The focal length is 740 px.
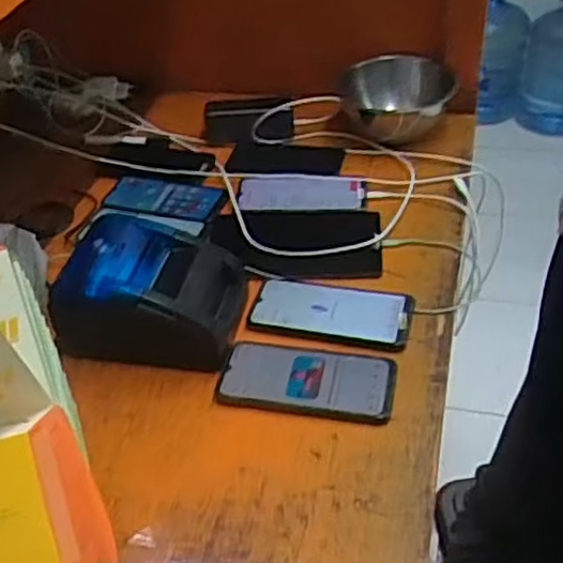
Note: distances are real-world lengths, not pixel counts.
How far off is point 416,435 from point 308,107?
1.855 feet

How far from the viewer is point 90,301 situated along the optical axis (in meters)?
0.740

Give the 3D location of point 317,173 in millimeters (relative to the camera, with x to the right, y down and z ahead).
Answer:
(50, -149, 1036)

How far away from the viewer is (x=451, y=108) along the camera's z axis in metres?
1.091

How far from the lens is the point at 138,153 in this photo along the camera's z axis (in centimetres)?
111.6

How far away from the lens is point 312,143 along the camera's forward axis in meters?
1.132

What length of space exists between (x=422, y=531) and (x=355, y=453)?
96 millimetres

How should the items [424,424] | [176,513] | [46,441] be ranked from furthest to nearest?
[424,424] > [176,513] > [46,441]

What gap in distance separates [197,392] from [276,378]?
8.1cm

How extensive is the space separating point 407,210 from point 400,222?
1.37 inches

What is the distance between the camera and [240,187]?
1.012m

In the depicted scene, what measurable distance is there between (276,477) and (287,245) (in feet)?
1.089

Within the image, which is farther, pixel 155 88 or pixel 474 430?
pixel 474 430

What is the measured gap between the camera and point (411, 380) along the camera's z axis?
0.739 m

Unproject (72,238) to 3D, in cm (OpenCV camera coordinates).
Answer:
(-27.5, -5.7, 97.0)

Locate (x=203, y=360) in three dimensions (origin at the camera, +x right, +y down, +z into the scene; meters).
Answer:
(-0.080, 0.081, 0.762)

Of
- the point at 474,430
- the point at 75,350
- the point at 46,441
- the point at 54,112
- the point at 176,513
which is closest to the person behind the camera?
the point at 46,441

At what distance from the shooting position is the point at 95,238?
30.64 inches

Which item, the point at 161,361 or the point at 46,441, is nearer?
the point at 46,441

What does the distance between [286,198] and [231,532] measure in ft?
1.652

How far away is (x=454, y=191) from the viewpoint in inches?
39.59

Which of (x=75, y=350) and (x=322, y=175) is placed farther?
(x=322, y=175)

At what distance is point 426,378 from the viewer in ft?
2.436
